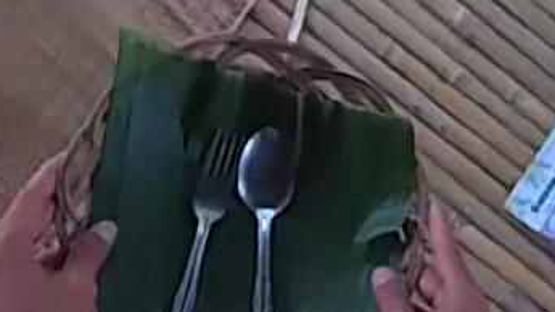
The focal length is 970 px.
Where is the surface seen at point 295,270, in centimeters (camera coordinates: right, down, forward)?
(1.2, 7.9, 67.0)

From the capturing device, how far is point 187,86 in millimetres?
665

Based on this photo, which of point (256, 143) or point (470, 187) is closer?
point (256, 143)

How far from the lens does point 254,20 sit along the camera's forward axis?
1.501 m

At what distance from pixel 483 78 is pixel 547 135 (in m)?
0.139

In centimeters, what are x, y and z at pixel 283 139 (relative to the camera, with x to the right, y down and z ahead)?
(0.5, -1.2, 68.6)

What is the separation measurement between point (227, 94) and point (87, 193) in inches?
4.60

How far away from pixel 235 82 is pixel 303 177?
8.2 cm

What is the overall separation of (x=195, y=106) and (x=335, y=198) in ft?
0.383

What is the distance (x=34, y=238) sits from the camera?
1.995ft

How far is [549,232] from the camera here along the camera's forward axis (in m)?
1.505

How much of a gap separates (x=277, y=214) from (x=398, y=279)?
0.096 metres

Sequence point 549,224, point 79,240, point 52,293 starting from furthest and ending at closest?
point 549,224 → point 79,240 → point 52,293

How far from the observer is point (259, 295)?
661 mm

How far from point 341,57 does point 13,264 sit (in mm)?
994

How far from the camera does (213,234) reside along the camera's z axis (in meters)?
0.672

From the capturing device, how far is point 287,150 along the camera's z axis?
0.686 metres

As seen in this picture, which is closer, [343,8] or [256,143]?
[256,143]

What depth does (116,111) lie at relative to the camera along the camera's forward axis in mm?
647

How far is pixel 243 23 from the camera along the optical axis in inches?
58.80

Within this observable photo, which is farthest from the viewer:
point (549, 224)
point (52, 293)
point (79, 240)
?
point (549, 224)

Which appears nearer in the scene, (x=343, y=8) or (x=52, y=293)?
(x=52, y=293)

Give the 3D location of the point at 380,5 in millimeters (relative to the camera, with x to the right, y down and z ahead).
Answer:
(161, -236, 1515)
